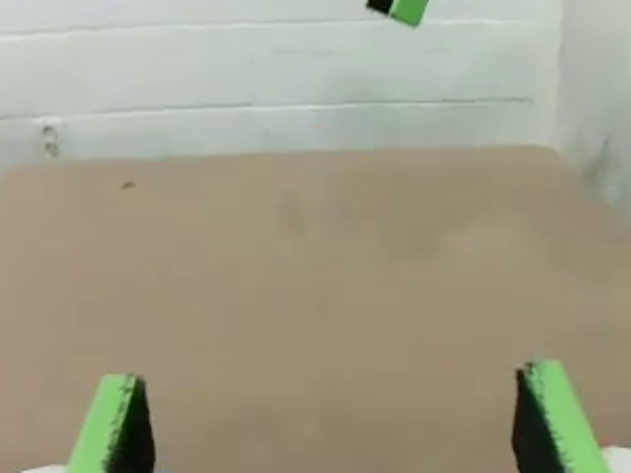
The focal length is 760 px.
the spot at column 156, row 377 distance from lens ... 46.2 cm.
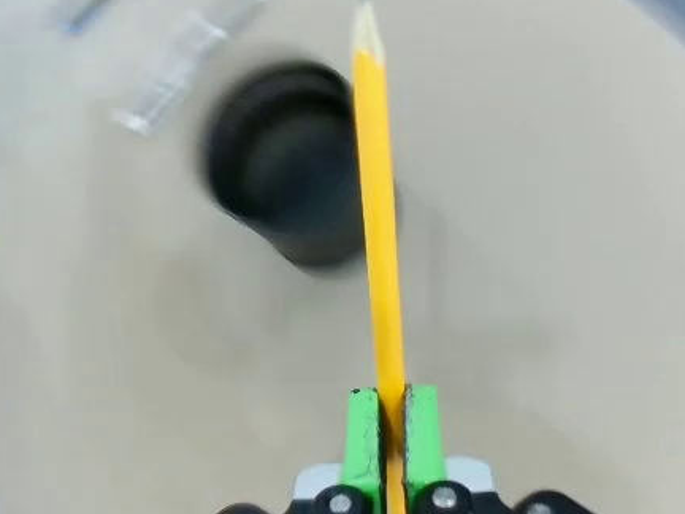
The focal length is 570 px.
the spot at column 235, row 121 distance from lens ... 26.6 cm.
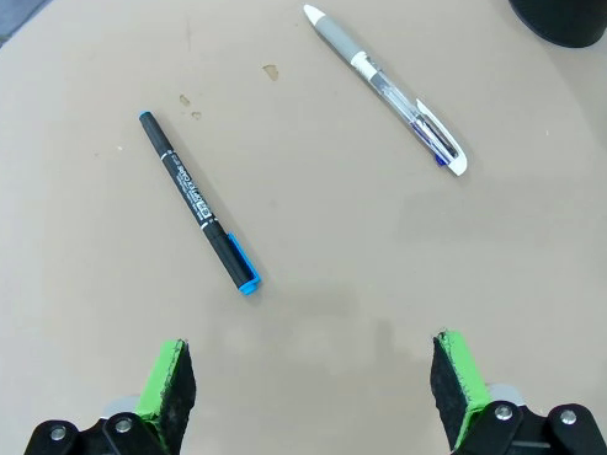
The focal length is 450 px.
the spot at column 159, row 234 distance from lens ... 26.5 cm.
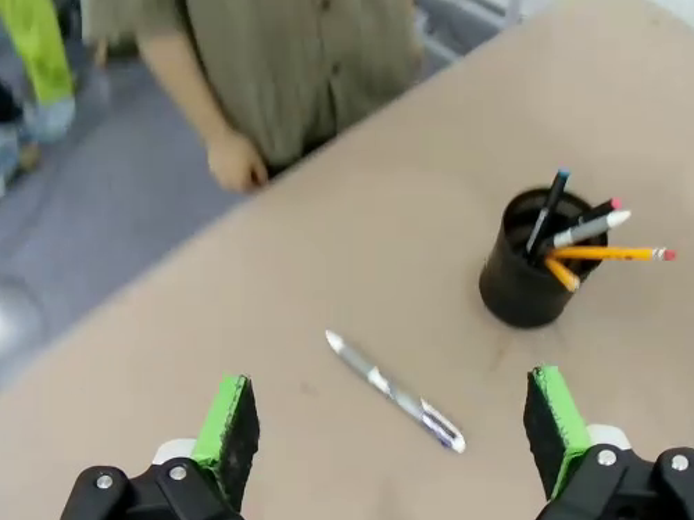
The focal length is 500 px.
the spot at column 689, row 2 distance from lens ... 127.6 cm.
